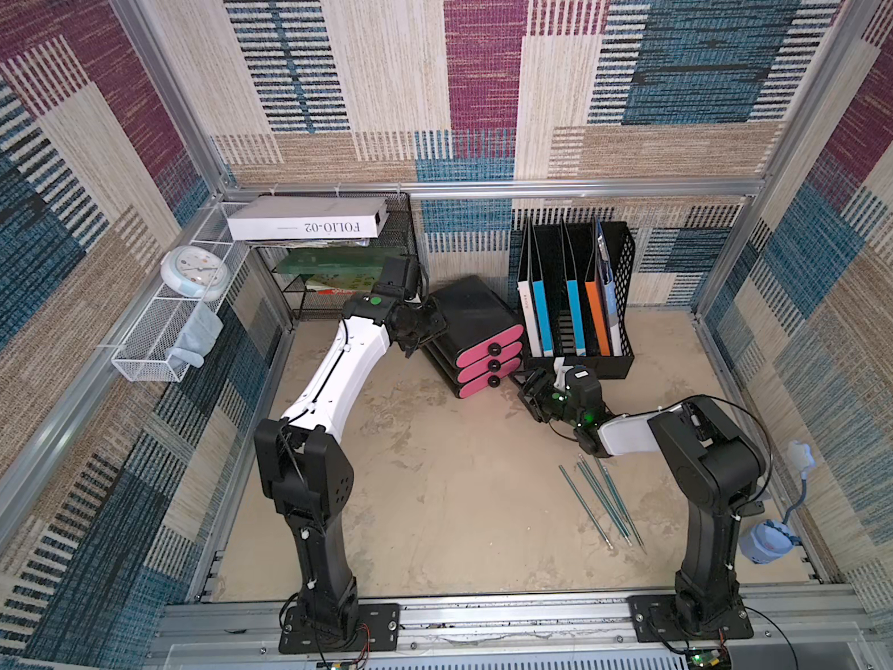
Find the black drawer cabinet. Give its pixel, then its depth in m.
(474, 335), 0.946 m
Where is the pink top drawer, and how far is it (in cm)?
(490, 347), 94.7 cm
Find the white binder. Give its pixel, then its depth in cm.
(527, 304), 90.4 cm
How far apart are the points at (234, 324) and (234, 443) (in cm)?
27.7
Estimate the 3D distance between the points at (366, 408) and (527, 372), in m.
0.406
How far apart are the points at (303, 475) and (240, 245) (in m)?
0.510
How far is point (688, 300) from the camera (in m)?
1.262
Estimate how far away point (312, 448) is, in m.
0.481
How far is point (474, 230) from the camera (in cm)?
106.9
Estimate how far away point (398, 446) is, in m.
0.977
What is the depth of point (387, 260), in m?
0.683
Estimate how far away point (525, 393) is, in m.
0.894
